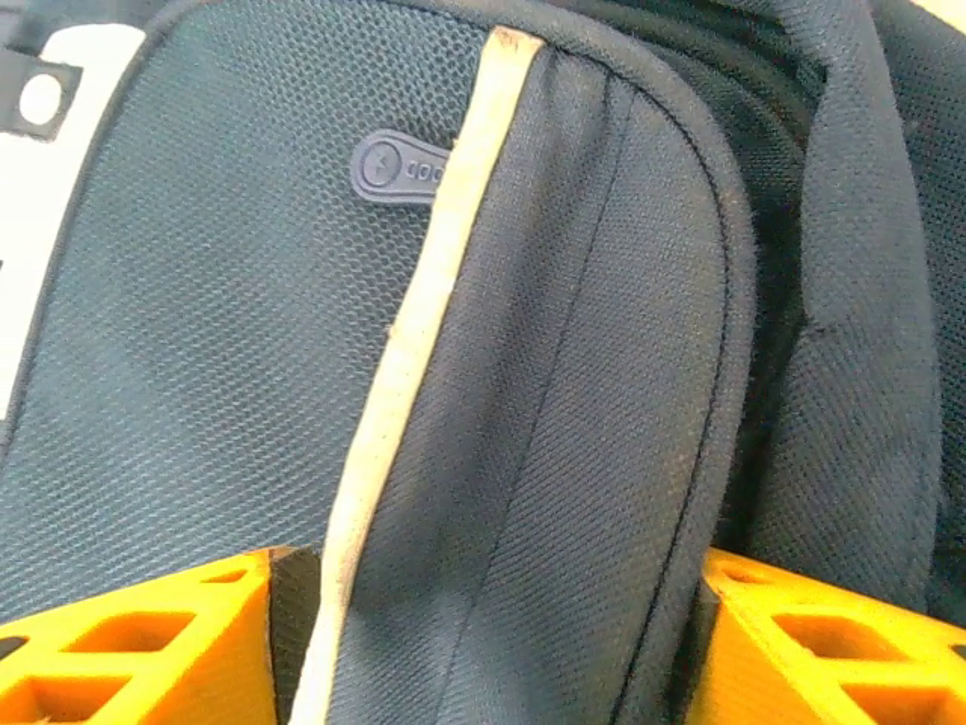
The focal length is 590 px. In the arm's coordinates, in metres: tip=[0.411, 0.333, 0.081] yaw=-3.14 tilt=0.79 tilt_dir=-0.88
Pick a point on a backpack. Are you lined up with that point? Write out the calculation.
Backpack: at (518, 302)
Going straight down, the gripper lands at: (495, 583)
Error right in the picture: about 0.006 m
Error up in the picture: about 0.044 m
Picture right, in the arm's axes = (cos(yaw), sin(yaw)) = (cos(-3.14), sin(-3.14)) = (-1.000, -0.002)
Picture up, in the arm's axes = (-sin(yaw), cos(yaw)) = (0.002, -1.000)
Move = error right * picture right + error up * picture up = 0.006 * (-1.000, -0.002) + 0.044 * (0.002, -1.000) = (-0.006, -0.044) m
Goal = tip + move = (0.411, 0.333) + (-0.006, -0.044) = (0.405, 0.289) m
Distance to move = sqrt((-0.006)^2 + (-0.044)^2) = 0.044 m
Lined up (within 0.02 m)? 0.044 >= 0.02, so no
